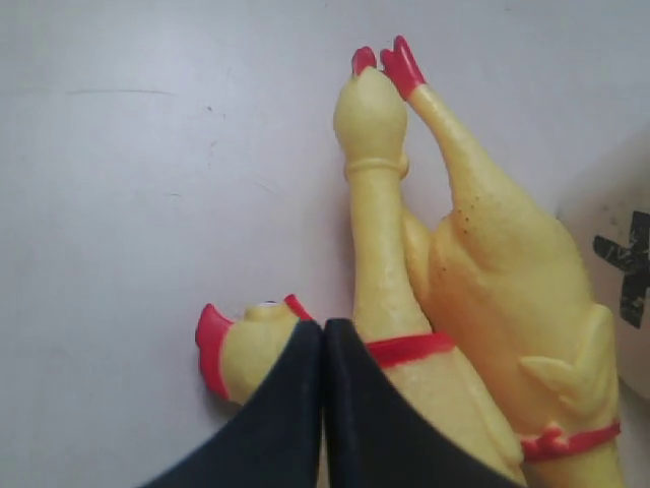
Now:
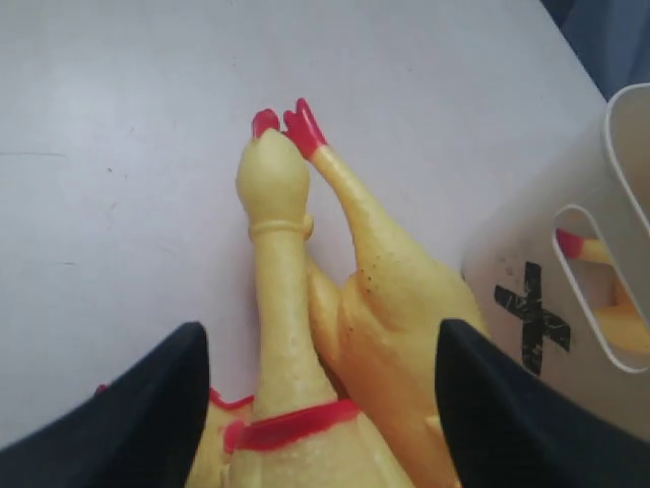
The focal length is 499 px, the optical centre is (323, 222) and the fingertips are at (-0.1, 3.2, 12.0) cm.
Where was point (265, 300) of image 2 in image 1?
[361, 235]
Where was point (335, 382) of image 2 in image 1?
[428, 317]
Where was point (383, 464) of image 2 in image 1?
[478, 396]
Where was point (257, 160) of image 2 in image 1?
[356, 98]
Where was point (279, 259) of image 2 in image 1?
[376, 196]
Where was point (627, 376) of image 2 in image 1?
out of view
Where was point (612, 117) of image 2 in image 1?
out of view
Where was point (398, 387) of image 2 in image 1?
[492, 327]
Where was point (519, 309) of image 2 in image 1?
[621, 260]
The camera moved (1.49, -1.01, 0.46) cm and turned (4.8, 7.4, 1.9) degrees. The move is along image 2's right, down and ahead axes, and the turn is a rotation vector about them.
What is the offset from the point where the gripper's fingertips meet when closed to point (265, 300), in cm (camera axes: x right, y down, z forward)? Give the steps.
Match in image 1: (361, 235)
Lens distortion: small
Without the rotation = (361, 235) rotated by (-4.8, -7.4, -1.9) degrees = (298, 277)
Disparity in x = 298 − 265 = 33 px
Pixels from centre = 298 − 323 = -25 px
Depth = (focal length × move right − pixels from centre × move ahead) ÷ disparity = (499 × 1.49 − (-25) × 0.46) ÷ 33 = (743.51 − (-11.5)) ÷ 33 = 755.01 ÷ 33 = 22.9 cm
Right of the camera = (x − centre x) × depth ÷ focal length = (265 − 323) × 22.9 ÷ 499 = -2.7 cm
Down from the camera = (y − centre y) × depth ÷ focal length = (300 − 222) × 22.9 ÷ 499 = 3.6 cm
From the fingertips = (right, down, depth) − fingertips = (-2.7, 3.6, 22.9) − (-0.1, 3.2, 12.0) = (-2.6, 0.4, 10.9) cm
Would closing now pinch that exact spot? no
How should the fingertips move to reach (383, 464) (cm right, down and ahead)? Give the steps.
Match in image 1: (478, 396)
Lens distortion: small
Without the rotation = (478, 396) rotated by (-4.8, -7.4, -1.9) degrees = (420, 434)
Disparity in x = 420 − 383 = 37 px
Pixels from centre = 420 − 323 = 97 px
Depth = (focal length × move right − pixels from centre × move ahead) ÷ disparity = (499 × 1.49 − 97 × 0.46) ÷ 37 = (743.51 − 44.62) ÷ 37 = 698.89 ÷ 37 = 18.9 cm
Right of the camera ≈ 2.2 cm
Down from the camera ≈ 9.0 cm
From the fingertips = (right, down, depth) − fingertips = (2.2, 9.0, 18.9) − (-0.1, 3.2, 12.0) = (2.3, 5.8, 6.9) cm
Would closing now pinch that exact spot? no
